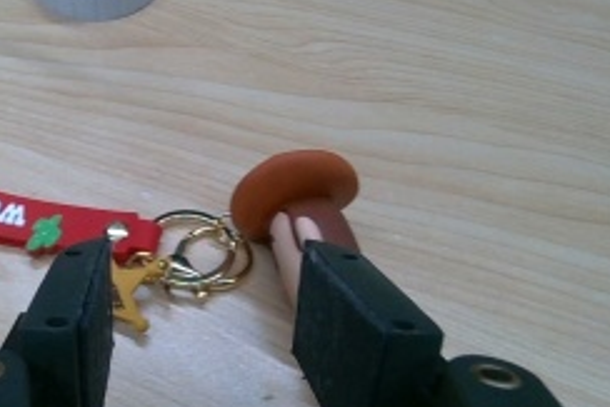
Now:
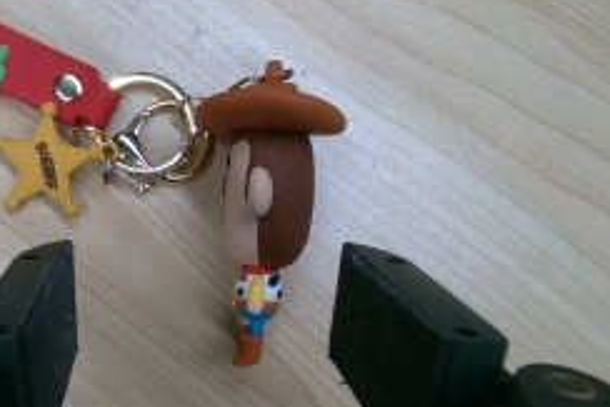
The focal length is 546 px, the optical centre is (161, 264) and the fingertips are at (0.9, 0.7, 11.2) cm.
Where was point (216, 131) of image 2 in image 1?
[251, 226]
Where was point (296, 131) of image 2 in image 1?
[321, 192]
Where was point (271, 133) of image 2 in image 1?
[300, 199]
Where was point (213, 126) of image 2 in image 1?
[248, 214]
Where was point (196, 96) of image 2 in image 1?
[225, 215]
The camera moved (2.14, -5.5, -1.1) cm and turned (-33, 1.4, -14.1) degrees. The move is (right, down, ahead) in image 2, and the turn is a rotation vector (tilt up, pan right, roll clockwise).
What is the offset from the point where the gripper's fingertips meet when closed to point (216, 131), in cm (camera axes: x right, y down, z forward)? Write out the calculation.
Match in image 1: (251, 226)
Lens distortion: small
Without the rotation = (251, 226) rotated by (33, -1.4, 14.1) degrees = (309, -111)
Shift in y = -111 - 131 = -242 px
Pixels from centre = -111 - 264 = -375 px
Depth = (focal length × move down - pixels from centre × move ahead) / shift = (546 × (-5.5) - (-375) × (-1.1)) / (-242) = (-3003 - 412.5) / (-242) = -3415.5 / (-242) = 14.1 cm
Right of the camera = (x - centre x) × depth / focal length = (216 - 161) × 14.1 / 546 = 1.4 cm
Down from the camera = (y - centre y) × depth / focal length = (131 - 264) × 14.1 / 546 = -3.4 cm
From the fingertips = (right, down, depth) - fingertips = (1.4, -3.4, 14.1) - (0.9, 0.7, 11.2) = (0.5, -4.1, 2.9) cm
Would closing now pinch that exact spot? no
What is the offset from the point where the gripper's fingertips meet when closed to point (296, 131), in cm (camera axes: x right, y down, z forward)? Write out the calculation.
Match in image 1: (321, 192)
Lens distortion: small
Without the rotation = (321, 192) rotated by (33, -1.4, 14.1) degrees = (409, -136)
Shift in y = -136 - 131 = -267 px
Pixels from centre = -136 - 264 = -400 px
Depth = (focal length × move down - pixels from centre × move ahead) / shift = (546 × (-5.5) - (-400) × (-1.1)) / (-267) = (-3003 - 440) / (-267) = -3443 / (-267) = 12.9 cm
Right of the camera = (x - centre x) × depth / focal length = (296 - 161) × 12.9 / 546 = 3.2 cm
Down from the camera = (y - centre y) × depth / focal length = (131 - 264) × 12.9 / 546 = -3.1 cm
From the fingertips = (right, down, depth) - fingertips = (3.2, -3.1, 12.9) - (0.9, 0.7, 11.2) = (2.3, -3.8, 1.7) cm
Would closing now pinch that exact spot? no
